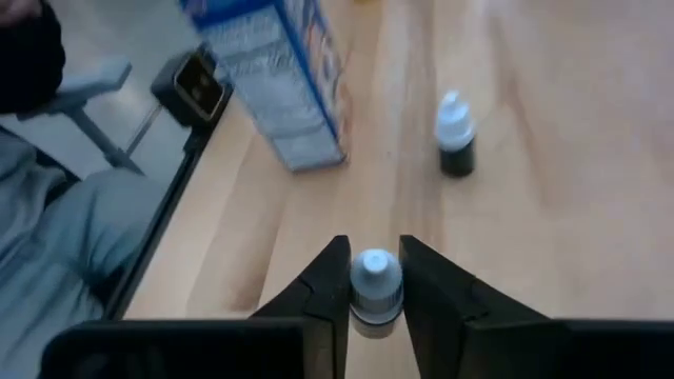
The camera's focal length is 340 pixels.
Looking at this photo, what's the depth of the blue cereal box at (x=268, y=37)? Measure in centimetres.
14.9 centimetres.
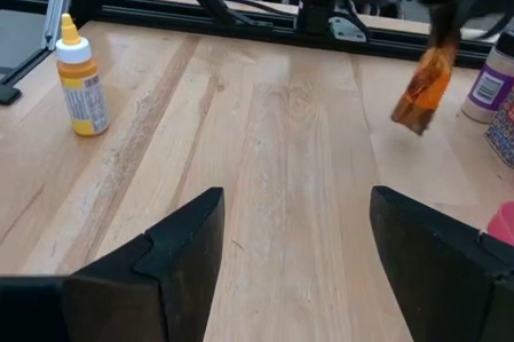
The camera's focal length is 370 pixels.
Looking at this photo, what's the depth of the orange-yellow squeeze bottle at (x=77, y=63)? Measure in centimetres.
32.7 centimetres.
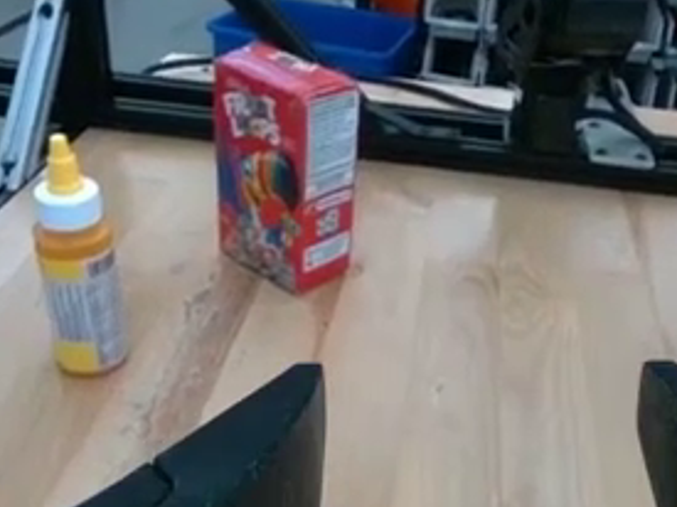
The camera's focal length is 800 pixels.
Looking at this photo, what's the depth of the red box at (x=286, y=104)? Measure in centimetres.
40.9 centimetres.
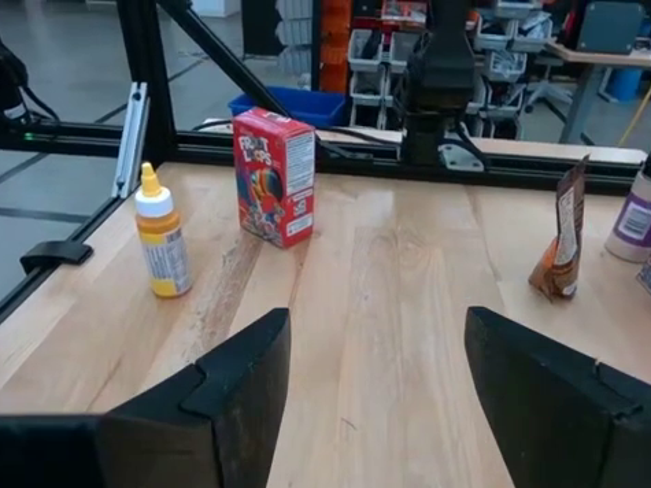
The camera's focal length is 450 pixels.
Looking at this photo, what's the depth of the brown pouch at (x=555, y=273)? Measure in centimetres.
38.9 centimetres.
